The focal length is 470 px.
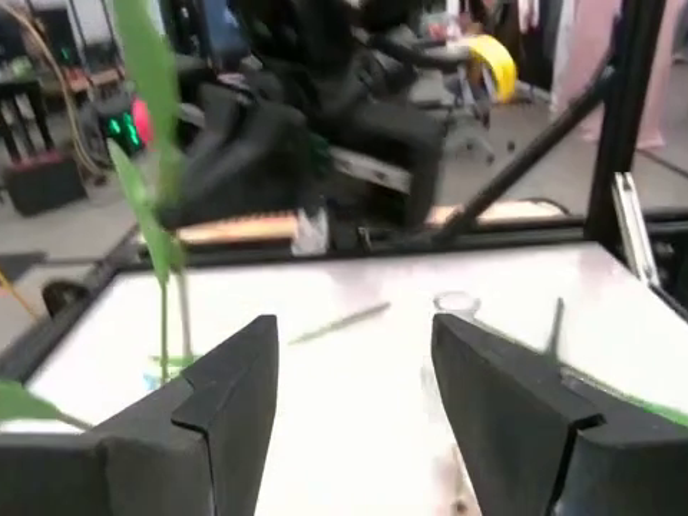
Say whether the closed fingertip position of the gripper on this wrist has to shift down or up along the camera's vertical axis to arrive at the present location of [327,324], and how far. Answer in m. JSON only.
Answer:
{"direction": "down", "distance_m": 0.060}

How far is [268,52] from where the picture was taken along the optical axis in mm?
242

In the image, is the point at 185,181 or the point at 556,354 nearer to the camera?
the point at 185,181

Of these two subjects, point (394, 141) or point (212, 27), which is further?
point (212, 27)

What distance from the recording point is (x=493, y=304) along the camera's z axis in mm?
580

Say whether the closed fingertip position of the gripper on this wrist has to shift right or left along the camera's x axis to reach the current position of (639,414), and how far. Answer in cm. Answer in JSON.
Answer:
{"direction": "right", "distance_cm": 3.7}

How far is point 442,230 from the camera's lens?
708 mm

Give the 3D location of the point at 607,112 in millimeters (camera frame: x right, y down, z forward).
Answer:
(344, -191, 632)

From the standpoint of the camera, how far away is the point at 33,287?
2597 mm

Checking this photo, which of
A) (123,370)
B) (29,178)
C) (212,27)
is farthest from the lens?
(29,178)

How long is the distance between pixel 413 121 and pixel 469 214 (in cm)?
51.2

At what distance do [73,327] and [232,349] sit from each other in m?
0.610

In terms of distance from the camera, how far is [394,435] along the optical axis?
1.354ft

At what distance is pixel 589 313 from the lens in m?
0.554

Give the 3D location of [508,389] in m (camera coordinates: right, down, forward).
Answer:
(0.025, 0.020, 0.074)

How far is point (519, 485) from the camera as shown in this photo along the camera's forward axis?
7.2cm

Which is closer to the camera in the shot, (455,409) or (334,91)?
(455,409)

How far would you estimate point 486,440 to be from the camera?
0.081 metres

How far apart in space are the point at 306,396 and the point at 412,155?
320 millimetres

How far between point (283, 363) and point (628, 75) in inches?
21.63

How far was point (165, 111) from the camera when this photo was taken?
0.179m

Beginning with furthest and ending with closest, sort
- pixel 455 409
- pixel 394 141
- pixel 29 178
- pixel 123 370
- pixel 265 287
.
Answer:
pixel 29 178
pixel 265 287
pixel 123 370
pixel 394 141
pixel 455 409

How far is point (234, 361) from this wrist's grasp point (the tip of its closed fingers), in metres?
0.038

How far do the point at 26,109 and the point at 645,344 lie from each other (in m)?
4.974

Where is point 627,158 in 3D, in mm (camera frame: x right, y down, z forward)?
(379, -134, 649)

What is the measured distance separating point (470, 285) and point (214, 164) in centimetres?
46.6

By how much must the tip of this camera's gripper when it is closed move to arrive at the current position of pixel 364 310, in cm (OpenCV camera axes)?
(2.3, 4.5, 47.7)
